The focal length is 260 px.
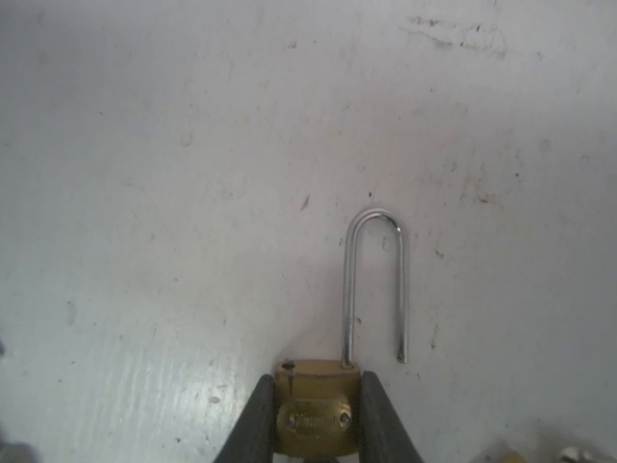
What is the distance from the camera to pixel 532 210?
0.313ft

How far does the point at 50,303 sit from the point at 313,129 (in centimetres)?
12.4

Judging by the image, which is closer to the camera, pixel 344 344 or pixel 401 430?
pixel 401 430

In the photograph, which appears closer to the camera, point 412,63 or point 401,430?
point 401,430

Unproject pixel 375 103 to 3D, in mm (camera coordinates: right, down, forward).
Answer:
(27, -47, 104)

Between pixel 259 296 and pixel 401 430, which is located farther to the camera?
pixel 259 296

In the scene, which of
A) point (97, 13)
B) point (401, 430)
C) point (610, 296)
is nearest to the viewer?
point (401, 430)

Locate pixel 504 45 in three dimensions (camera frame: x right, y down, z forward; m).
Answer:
(0.076, -0.068, 0.102)

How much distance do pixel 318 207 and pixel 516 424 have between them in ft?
0.338

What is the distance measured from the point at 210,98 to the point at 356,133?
0.061m

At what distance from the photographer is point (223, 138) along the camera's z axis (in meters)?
0.106

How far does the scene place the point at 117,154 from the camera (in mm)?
108

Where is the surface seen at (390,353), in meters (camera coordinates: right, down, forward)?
(0.031, 0.043, 0.094)

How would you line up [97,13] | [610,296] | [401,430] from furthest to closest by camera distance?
[97,13]
[610,296]
[401,430]

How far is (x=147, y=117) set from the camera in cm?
10.8

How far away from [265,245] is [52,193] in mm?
90

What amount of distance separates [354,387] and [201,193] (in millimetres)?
89

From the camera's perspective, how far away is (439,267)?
96 millimetres

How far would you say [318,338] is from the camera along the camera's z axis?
9.6cm

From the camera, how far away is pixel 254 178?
10.4 cm

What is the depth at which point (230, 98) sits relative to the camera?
107mm

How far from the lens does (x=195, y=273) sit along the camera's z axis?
0.101 meters

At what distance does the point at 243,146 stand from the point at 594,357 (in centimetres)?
14.9
